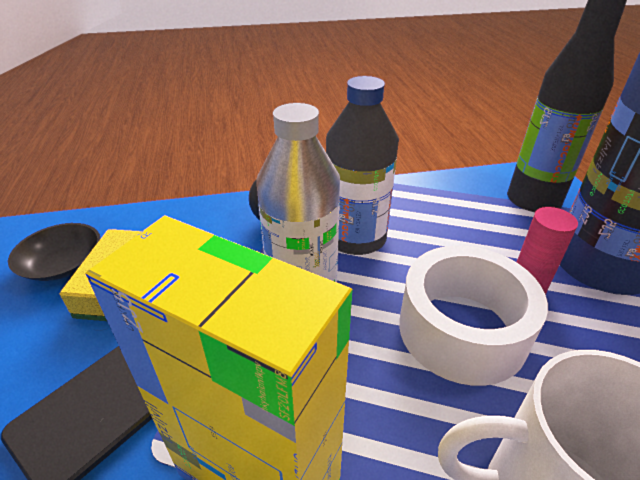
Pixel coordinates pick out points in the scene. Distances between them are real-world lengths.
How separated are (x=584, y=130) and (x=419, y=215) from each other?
176 millimetres

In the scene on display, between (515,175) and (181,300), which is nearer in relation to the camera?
(181,300)

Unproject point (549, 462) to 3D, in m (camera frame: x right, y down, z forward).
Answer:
(0.102, 0.099, 0.199)

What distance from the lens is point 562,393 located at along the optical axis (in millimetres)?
255

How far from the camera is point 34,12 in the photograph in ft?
11.65

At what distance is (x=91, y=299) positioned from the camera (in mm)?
359

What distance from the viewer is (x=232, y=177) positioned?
2.19 m

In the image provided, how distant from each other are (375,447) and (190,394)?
0.16 m

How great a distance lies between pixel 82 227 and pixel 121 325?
1.026 feet

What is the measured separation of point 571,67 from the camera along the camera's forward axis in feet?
1.33

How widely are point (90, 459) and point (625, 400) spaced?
314 millimetres

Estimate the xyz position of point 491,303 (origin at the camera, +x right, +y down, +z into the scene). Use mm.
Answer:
(146, 54, 380)

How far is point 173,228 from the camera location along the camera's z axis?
0.19 metres

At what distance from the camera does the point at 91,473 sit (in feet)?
0.92

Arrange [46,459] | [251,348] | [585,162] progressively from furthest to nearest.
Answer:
[585,162]
[46,459]
[251,348]

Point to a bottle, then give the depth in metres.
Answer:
(299,195), 0.303 metres

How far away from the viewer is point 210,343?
5.81 inches
